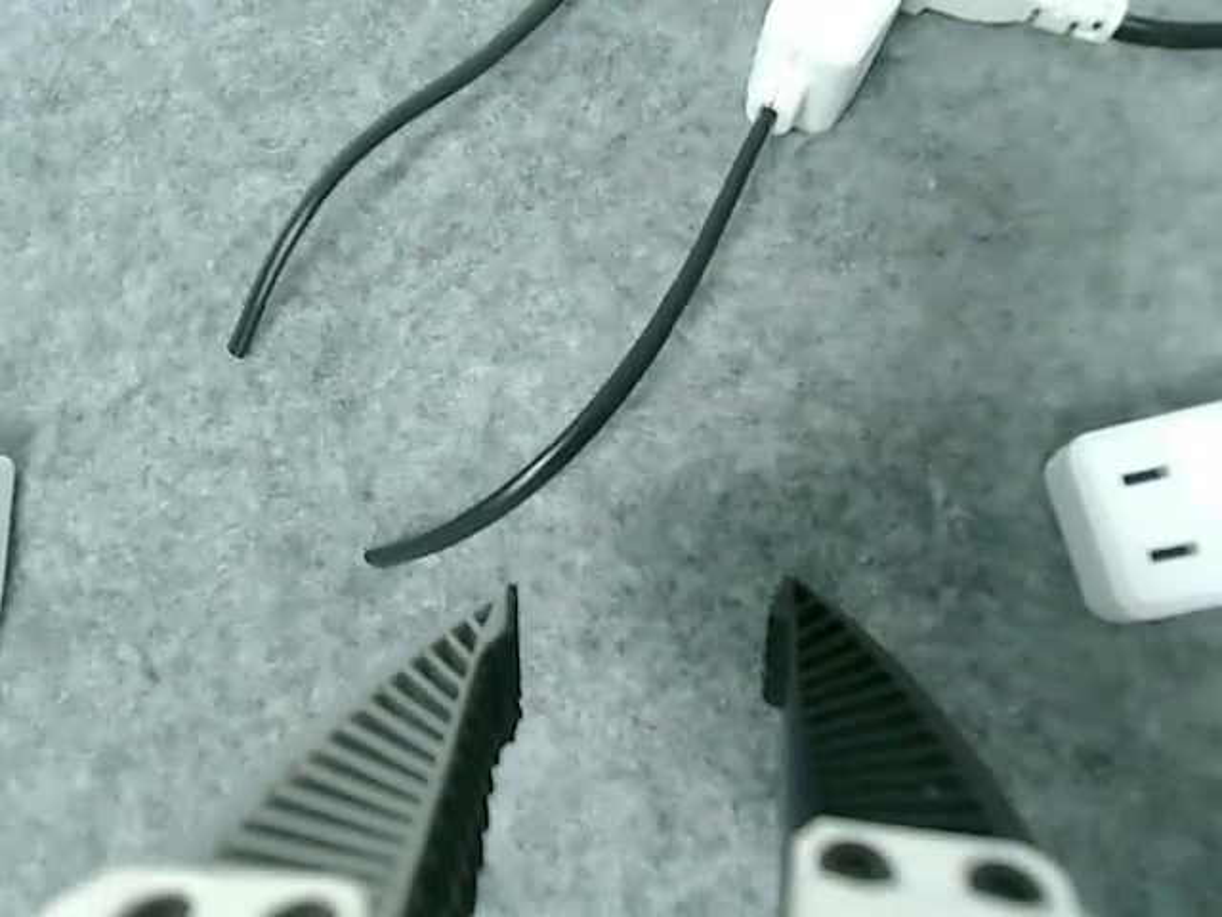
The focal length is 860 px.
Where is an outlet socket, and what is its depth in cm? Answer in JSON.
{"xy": [1144, 537], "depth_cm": 13.0}
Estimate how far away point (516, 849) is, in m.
0.16
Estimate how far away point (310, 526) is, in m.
0.18
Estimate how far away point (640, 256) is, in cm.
17.9
